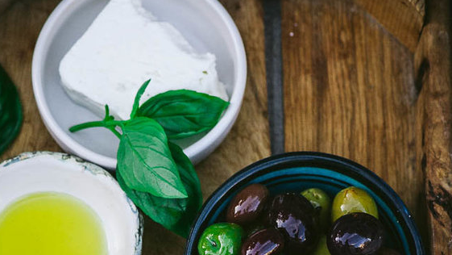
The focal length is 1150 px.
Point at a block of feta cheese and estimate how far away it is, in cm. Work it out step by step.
Location: (133, 60)
Endpoints: (62, 58), (215, 61)
Apparent size = √((215 - 62)² + (61 - 58)²) = 153 px
True size ≈ 7.4 cm
Distance = focal length × true size / apparent size = 1150 × 7.4 / 153 = 55.6 cm
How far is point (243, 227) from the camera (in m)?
0.52
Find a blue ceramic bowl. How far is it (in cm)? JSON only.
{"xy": [296, 181], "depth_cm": 53.6}
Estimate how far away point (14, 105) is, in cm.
57.3
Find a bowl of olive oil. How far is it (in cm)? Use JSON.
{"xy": [47, 242], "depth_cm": 56.0}
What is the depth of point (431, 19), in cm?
55.4
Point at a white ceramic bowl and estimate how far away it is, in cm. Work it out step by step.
Location: (166, 8)
Endpoints: (34, 89), (232, 19)
Apparent size = √((232 - 34)² + (89 - 19)²) = 210 px
True size ≈ 10.4 cm
Distance = focal length × true size / apparent size = 1150 × 10.4 / 210 = 57.0 cm
